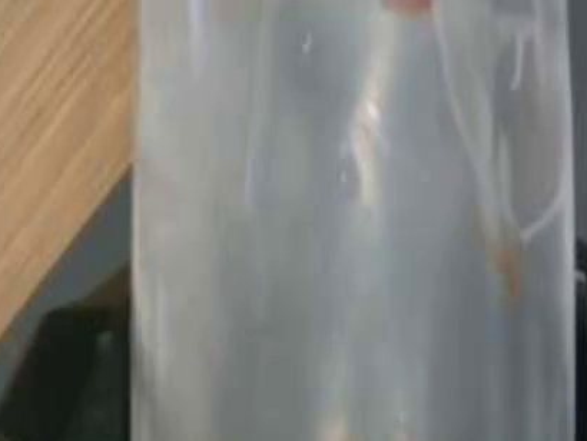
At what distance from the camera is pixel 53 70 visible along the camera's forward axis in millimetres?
236

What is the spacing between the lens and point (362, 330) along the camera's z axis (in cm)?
8.5

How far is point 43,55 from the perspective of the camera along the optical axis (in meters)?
0.24

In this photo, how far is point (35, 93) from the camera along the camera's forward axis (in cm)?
23.6

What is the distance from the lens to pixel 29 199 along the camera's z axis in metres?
0.22

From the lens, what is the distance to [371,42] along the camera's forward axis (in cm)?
8.8

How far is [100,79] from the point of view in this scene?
8.84 inches

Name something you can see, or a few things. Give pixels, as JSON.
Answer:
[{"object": "clear plastic cup", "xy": [350, 245]}]

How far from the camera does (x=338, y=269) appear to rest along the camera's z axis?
0.09 m
